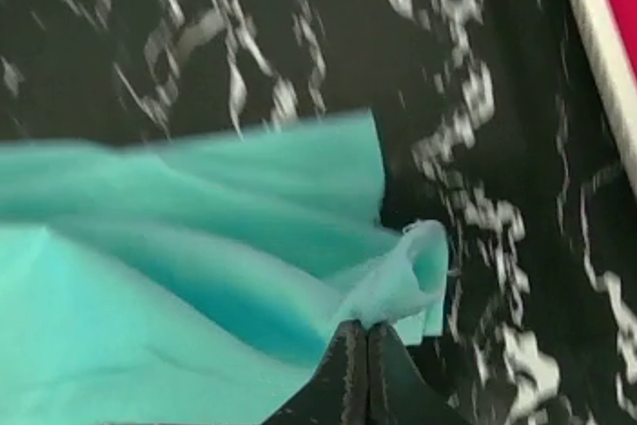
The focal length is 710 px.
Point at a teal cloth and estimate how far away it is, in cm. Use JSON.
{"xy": [51, 304], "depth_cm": 33.7}
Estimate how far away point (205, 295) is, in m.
0.333
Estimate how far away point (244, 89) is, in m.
0.394
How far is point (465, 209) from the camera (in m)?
0.377
